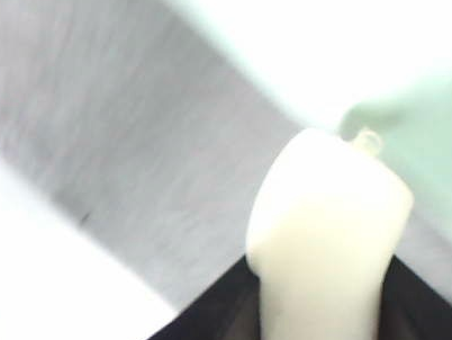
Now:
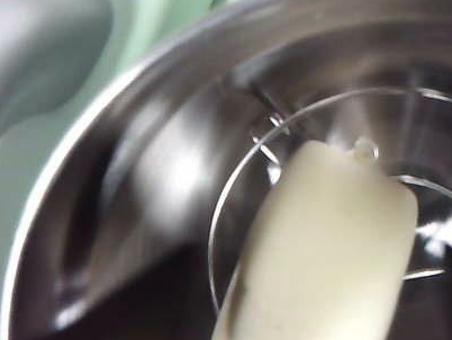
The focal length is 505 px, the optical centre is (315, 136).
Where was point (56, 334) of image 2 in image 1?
on the gripper
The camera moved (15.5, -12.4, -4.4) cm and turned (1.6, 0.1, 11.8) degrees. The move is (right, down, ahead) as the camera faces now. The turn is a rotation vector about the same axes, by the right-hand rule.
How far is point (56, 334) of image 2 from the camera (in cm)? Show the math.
Match in image 1: it moves with the camera, so can't triangulate
Estimated depth ≈ 8.1 cm
